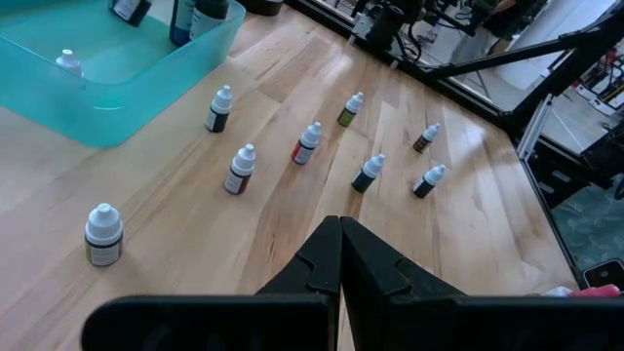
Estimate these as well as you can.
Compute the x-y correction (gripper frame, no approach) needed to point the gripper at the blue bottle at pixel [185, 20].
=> left by 15.9 centimeters, then up by 10.3 centimeters
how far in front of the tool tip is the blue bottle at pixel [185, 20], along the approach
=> 30.2 centimeters
